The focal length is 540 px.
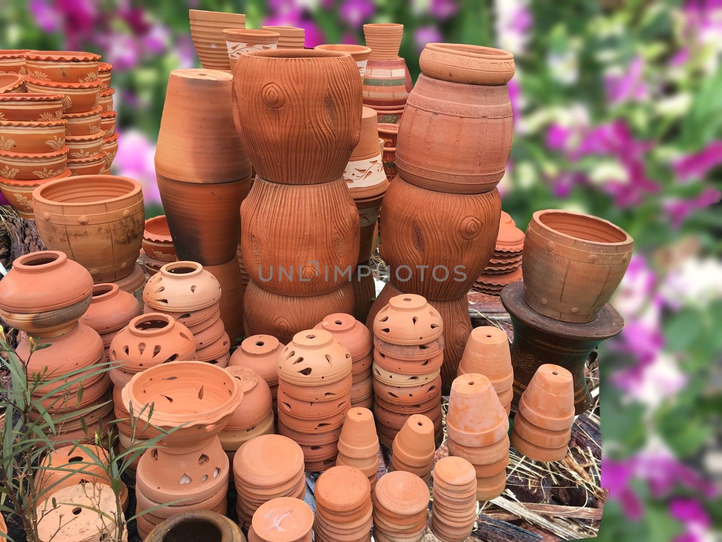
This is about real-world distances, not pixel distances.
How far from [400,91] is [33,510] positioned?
402 centimetres

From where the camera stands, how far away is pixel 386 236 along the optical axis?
8.47ft

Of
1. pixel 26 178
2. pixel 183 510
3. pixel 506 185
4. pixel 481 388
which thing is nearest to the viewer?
pixel 183 510

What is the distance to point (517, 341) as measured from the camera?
2.60 metres

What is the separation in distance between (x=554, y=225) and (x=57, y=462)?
224 centimetres

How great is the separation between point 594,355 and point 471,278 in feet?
3.86

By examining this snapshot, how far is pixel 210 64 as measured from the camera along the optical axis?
2881 mm

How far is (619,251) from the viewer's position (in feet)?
7.14

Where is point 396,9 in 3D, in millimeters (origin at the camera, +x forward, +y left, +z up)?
(4777, -316, 2302)

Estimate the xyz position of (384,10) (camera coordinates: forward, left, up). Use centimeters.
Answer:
(474, -21, 228)

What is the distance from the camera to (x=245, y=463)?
1764 mm

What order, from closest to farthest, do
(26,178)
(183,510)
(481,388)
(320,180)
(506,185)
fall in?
(183,510), (481,388), (320,180), (26,178), (506,185)

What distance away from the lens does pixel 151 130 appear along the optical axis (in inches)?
167

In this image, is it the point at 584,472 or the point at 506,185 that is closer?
the point at 584,472

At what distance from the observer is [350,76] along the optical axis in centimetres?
216

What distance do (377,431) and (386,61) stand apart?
333 cm

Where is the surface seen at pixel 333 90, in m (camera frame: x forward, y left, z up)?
(2.12, 0.11, 0.71)

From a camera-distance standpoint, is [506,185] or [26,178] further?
[506,185]

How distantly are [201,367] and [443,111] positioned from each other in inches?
53.8

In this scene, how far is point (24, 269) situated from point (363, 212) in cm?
158

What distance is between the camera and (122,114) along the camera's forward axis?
169 inches

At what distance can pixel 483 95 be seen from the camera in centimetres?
220

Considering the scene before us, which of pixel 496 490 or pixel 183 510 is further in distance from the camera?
pixel 496 490
